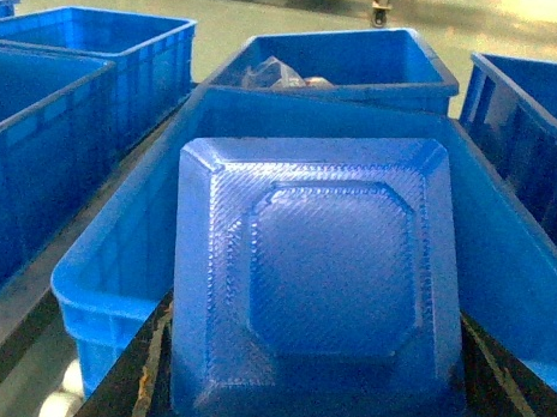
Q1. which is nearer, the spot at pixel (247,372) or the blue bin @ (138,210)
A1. the spot at pixel (247,372)

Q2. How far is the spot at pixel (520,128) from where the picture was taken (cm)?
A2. 73.2 centimetres

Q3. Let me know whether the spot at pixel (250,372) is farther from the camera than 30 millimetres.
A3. yes

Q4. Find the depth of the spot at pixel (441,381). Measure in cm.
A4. 7.2 centimetres

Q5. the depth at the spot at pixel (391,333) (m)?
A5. 0.070 metres

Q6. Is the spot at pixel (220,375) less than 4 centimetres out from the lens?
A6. no

